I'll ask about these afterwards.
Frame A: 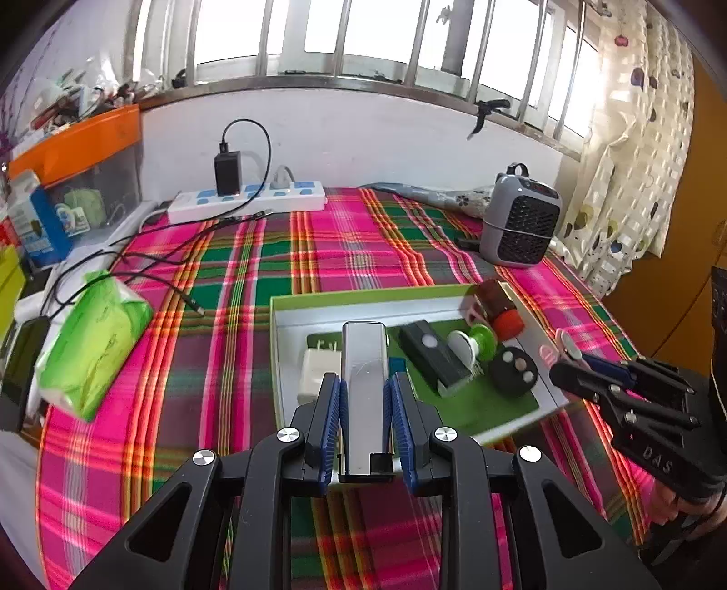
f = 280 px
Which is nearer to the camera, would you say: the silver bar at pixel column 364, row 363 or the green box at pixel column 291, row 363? The silver bar
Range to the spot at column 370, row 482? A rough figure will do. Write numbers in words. Ninety-seven millimetres
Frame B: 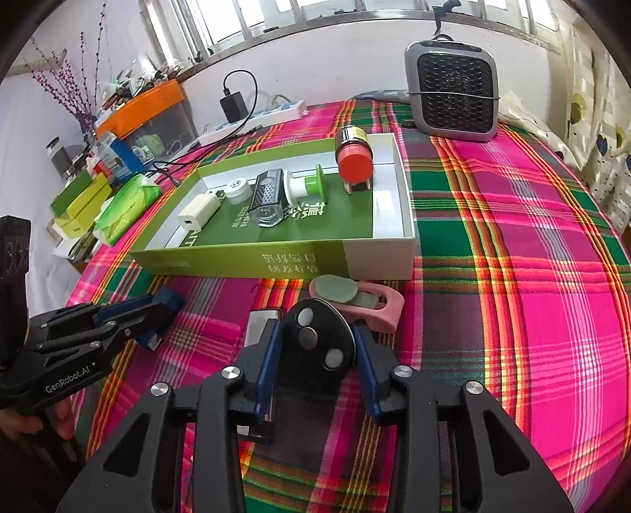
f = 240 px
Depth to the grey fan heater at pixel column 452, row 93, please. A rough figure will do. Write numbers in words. One hundred ninety millimetres
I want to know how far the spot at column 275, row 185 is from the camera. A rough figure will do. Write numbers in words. Two hundred one millimetres
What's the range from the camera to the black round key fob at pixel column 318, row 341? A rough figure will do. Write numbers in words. One hundred eight millimetres
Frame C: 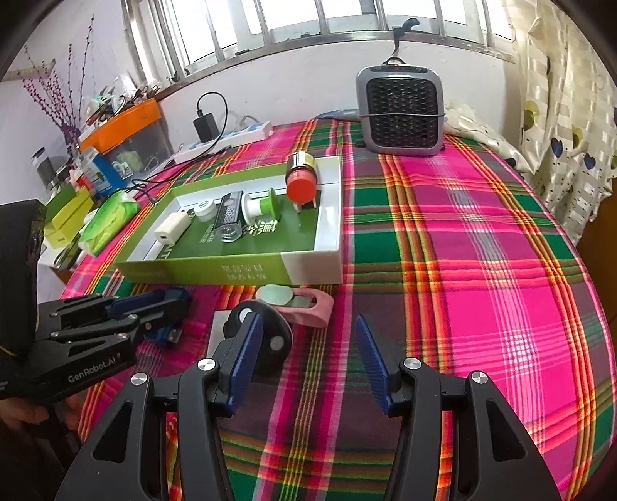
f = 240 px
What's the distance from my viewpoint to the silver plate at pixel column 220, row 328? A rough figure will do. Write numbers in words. One hundred fifty-two millimetres
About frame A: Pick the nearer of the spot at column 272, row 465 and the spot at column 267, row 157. The spot at column 272, row 465
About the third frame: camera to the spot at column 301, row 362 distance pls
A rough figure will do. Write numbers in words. One hundred thirty-seven millimetres
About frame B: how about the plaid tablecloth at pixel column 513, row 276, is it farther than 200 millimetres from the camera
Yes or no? No
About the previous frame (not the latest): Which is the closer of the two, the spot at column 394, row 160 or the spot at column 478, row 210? The spot at column 478, row 210
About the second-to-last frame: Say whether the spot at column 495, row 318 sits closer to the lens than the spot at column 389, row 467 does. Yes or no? No
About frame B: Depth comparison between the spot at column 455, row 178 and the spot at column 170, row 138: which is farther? The spot at column 170, row 138
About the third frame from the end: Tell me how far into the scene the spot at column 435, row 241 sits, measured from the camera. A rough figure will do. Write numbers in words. Three hundred ninety millimetres
